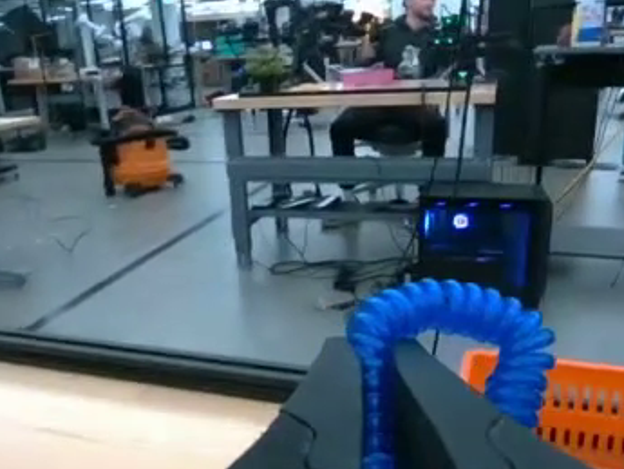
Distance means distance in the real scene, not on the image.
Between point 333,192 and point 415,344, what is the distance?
9.956 feet

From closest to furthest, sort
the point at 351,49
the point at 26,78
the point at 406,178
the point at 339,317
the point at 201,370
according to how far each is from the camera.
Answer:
the point at 201,370, the point at 339,317, the point at 406,178, the point at 351,49, the point at 26,78

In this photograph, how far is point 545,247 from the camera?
2.276 metres

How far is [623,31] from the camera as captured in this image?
7.668 feet

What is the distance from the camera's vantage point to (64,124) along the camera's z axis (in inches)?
232.66

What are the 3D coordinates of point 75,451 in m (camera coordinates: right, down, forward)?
(-0.142, 0.130, 0.342)

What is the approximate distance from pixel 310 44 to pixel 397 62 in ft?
1.466

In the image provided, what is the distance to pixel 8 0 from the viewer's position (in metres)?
5.373

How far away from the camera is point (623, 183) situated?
3878 mm

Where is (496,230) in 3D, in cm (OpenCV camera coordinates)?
(72.4, -1.2, 230.0)

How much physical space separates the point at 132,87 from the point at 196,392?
5.671 m

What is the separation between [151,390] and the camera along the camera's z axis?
402mm

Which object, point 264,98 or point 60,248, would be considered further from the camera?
point 60,248

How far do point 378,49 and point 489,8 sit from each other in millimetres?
610

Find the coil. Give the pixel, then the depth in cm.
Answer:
[492, 319], 11.1 cm

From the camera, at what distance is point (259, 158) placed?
9.249 feet

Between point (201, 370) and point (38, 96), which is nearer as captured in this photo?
point (201, 370)

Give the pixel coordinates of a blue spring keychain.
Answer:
(445, 326)

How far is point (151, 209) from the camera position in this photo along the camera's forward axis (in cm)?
396.0
